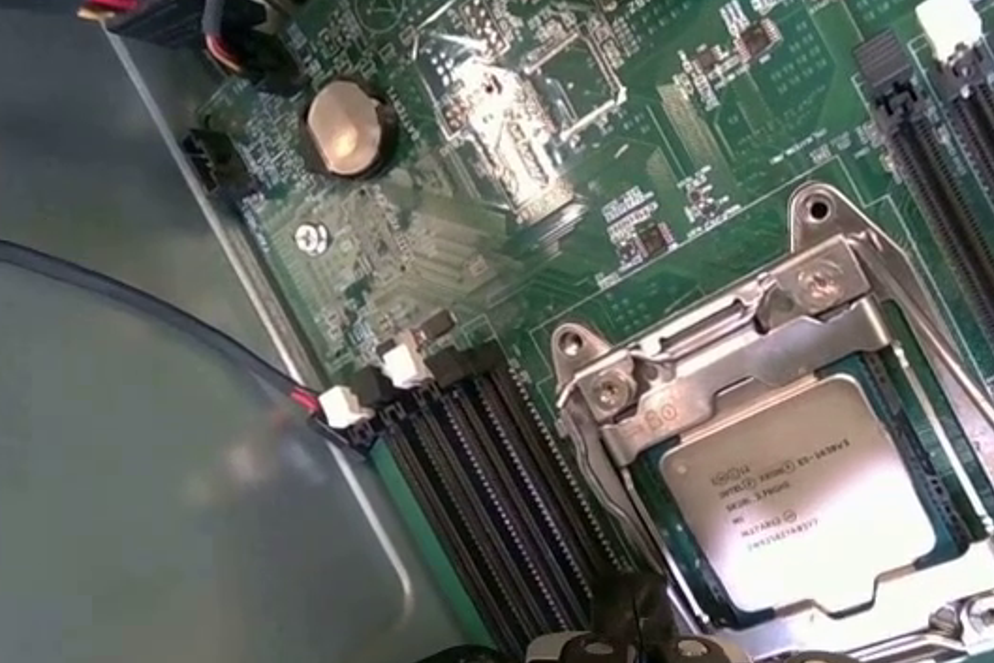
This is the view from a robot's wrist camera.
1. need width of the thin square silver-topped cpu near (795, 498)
41 mm
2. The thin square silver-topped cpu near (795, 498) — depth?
142 mm
